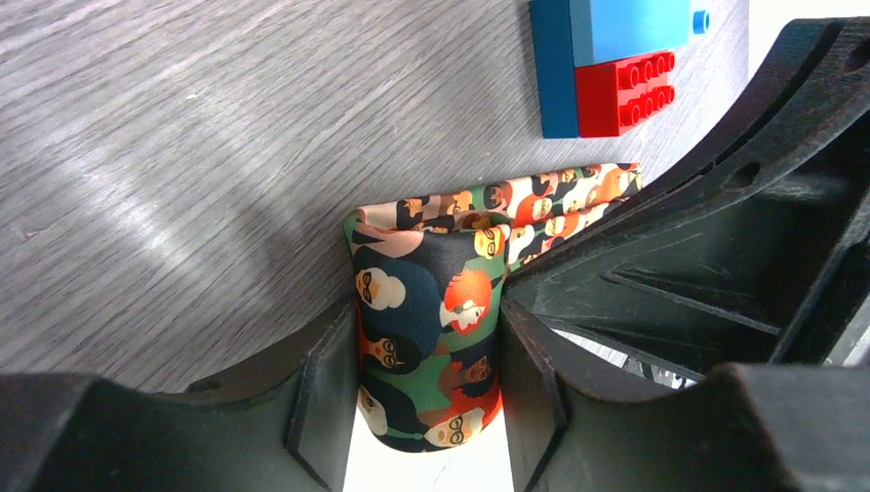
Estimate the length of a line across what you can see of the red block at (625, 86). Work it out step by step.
Physical size ≈ 2.9 cm
Edge pixels: (620, 60), (633, 127)
Size in the image = √((633 - 620)² + (127 - 60)²) = 68 px
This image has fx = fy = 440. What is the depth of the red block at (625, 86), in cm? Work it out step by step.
Distance from the camera = focal length · physical size / size in the image = 440 · 2.9 / 68 = 18.8 cm
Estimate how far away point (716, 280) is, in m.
0.132
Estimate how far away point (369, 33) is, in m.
0.144
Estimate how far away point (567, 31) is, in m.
0.194
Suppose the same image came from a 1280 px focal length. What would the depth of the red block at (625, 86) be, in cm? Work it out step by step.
Distance from the camera = focal length · physical size / size in the image = 1280 · 2.9 / 68 = 54.6 cm
